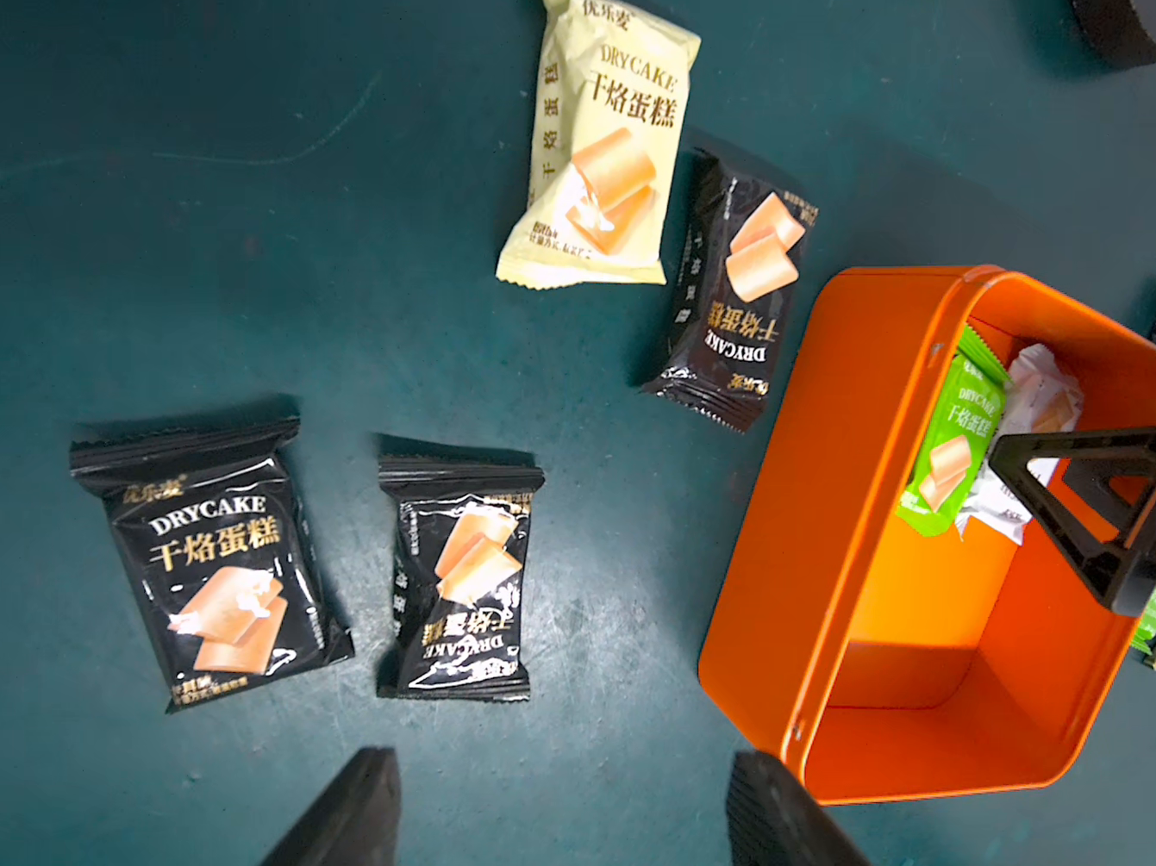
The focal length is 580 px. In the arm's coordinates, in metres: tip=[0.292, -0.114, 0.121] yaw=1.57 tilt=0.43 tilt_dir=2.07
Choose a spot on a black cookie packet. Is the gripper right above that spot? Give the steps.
Black cookie packet: at (464, 501)
Spot straight below the gripper: (456, 556)
Offset right in the image ≈ 0.003 m
Offset up in the image ≈ 0.016 m
Image right, in the arm's axes = (cos(yaw), sin(yaw)) = (cos(1.57), sin(1.57)) = (0.001, 1.000)
Image up, in the arm's axes = (-sin(yaw), cos(yaw)) = (-1.000, 0.001)
Move = offset right * image right + offset up * image up = 0.003 * (0.001, 1.000) + 0.016 * (-1.000, 0.001) = (-0.016, 0.003) m
New position = tip + move = (0.292, -0.114) + (-0.016, 0.003) = (0.276, -0.111) m
Distance to move = sqrt((-0.016)^2 + 0.003^2) = 0.016 m
Lined up (within 0.02 m)? 0.016 < 0.02, so yes
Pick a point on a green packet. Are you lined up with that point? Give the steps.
Green packet: at (975, 383)
Spot straight below the gripper: (456, 556)
Offset right in the image ≈ 0.222 m
Offset up in the image ≈ 0.038 m
Image right, in the arm's axes = (cos(yaw), sin(yaw)) = (cos(1.57), sin(1.57)) = (0.001, 1.000)
Image up, in the arm's axes = (-sin(yaw), cos(yaw)) = (-1.000, 0.001)
Move = offset right * image right + offset up * image up = 0.222 * (0.001, 1.000) + 0.038 * (-1.000, 0.001) = (-0.038, 0.222) m
New position = tip + move = (0.292, -0.114) + (-0.038, 0.222) = (0.254, 0.108) m
Distance to move = sqrt((-0.038)^2 + 0.222^2) = 0.225 m
Lined up (within 0.02 m)? 0.225 >= 0.02, so no
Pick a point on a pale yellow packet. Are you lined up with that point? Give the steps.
Pale yellow packet: at (613, 77)
Spot straight below the gripper: (456, 556)
Offset right in the image ≈ 0.049 m
Offset up in the image ≈ 0.127 m
Image right, in the arm's axes = (cos(yaw), sin(yaw)) = (cos(1.57), sin(1.57)) = (0.001, 1.000)
Image up, in the arm's axes = (-sin(yaw), cos(yaw)) = (-1.000, 0.001)
Move = offset right * image right + offset up * image up = 0.049 * (0.001, 1.000) + 0.127 * (-1.000, 0.001) = (-0.127, 0.049) m
New position = tip + move = (0.292, -0.114) + (-0.127, 0.049) = (0.165, -0.065) m
Distance to move = sqrt((-0.127)^2 + 0.049^2) = 0.136 m
Lined up (within 0.02 m)? 0.136 >= 0.02, so no
